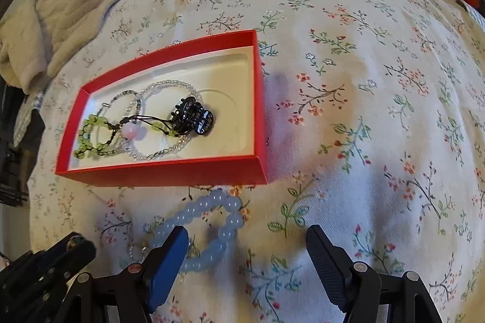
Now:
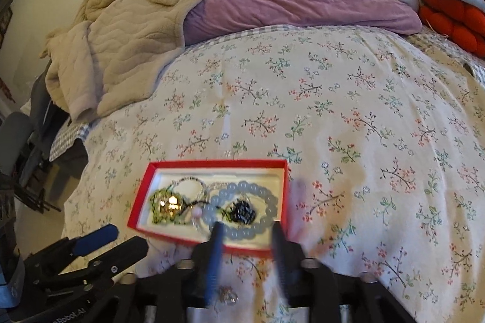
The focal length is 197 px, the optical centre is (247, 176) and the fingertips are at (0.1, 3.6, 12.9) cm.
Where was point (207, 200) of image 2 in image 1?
[141, 112]
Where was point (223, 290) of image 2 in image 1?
[187, 249]
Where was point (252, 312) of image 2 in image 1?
[231, 270]
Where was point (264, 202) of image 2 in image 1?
[224, 96]
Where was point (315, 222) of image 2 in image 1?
[308, 123]
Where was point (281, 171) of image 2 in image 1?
[249, 50]
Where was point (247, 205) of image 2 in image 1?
[198, 104]
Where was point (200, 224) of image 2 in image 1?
[133, 146]
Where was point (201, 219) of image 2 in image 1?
[134, 139]
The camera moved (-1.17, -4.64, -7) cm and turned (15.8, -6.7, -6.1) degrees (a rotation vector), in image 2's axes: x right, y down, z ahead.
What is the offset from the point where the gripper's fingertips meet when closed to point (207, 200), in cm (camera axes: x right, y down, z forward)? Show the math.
Same point in image 1: (141, 112)
Lens distortion: too large to triangulate
Estimated depth ≈ 21.3 cm
Right of the camera ≈ -4.5 cm
Down from the camera ≈ 2.5 cm
From the fingertips = (right, down, depth) - fingertips = (-4.5, 2.5, 21.3) - (0.1, 3.6, 12.9) = (-4.6, -1.1, 8.4) cm
Between the fingers? no
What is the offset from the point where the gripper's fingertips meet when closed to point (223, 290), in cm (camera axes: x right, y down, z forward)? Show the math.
Same point in image 1: (187, 249)
Lens distortion: large, but it has little effect on this depth
Corrected for the turn = (187, 249) rotated by (-15.8, 6.7, 6.1) degrees = (193, 309)
Parallax in x = 193 - 223 = -30 px
Pixels from centre = 193 - 247 = -54 px
Depth = (focal length * move right - pixels from centre * move ahead) / parallax = (197 * (-1.17) - (-54) * (-7)) / (-30) = (-230.49 - 378) / (-30) = -608.49 / (-30) = 20.3 cm
Right of the camera ≈ -2.8 cm
Down from the camera ≈ 13.3 cm
From the fingertips = (right, down, depth) - fingertips = (-2.8, 13.3, 20.3) - (0.1, 3.6, 12.9) = (-2.9, 9.7, 7.4) cm
Between the fingers? no
